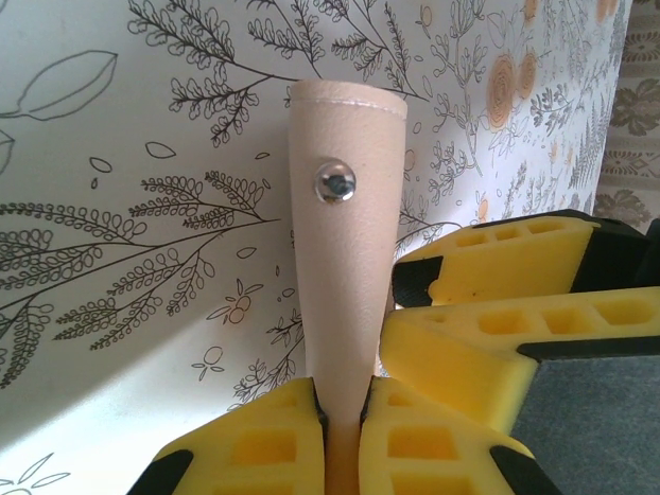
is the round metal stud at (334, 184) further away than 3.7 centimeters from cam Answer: yes
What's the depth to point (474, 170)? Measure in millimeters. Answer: 224 millimeters
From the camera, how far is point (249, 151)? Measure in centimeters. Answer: 11.1 centimeters
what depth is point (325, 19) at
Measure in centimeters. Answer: 12.1 centimeters
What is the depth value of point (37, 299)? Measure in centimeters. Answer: 8.1 centimeters
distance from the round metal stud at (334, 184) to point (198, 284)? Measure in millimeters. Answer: 59 millimeters
